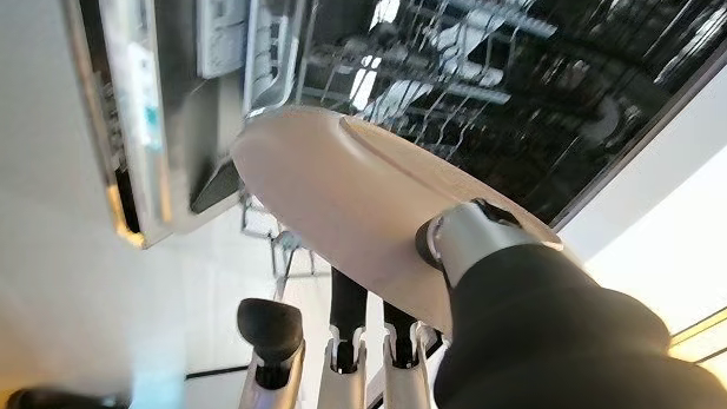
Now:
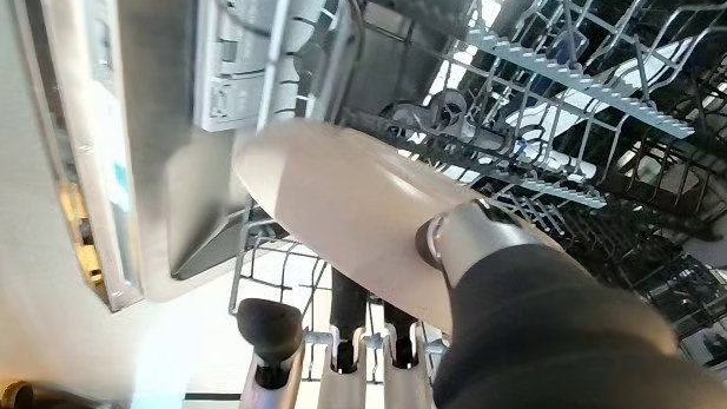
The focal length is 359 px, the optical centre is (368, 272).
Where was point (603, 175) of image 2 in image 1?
[508, 77]
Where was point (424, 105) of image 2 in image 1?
[366, 34]
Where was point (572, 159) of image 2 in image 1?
[483, 67]
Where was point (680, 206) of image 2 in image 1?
[571, 97]
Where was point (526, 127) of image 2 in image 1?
[445, 46]
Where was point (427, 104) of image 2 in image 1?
[368, 34]
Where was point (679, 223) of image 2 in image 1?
[572, 110]
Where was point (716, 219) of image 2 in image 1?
[598, 103]
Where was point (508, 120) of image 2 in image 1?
[431, 42]
